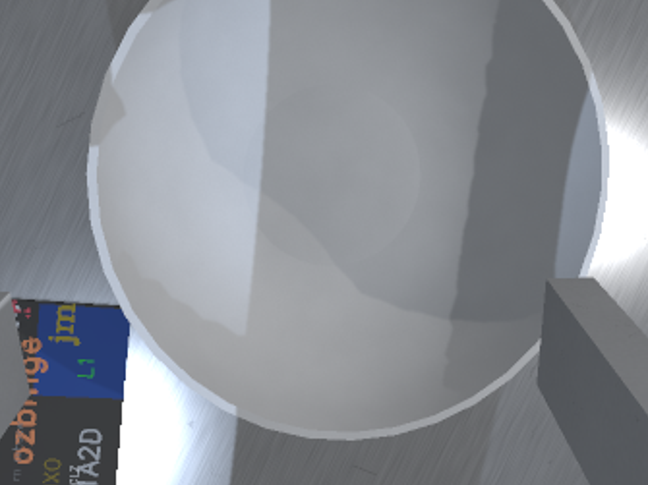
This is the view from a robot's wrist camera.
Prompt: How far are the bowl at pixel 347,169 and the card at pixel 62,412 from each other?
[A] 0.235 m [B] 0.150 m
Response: [B]

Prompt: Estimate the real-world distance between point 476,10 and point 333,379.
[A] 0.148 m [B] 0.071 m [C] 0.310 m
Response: [A]

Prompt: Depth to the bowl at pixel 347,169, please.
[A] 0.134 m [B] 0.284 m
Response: [B]

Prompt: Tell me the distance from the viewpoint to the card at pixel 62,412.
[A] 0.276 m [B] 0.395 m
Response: [A]

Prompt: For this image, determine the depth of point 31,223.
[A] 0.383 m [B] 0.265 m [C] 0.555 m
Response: [B]

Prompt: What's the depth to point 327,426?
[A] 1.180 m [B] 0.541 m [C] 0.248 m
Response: [C]

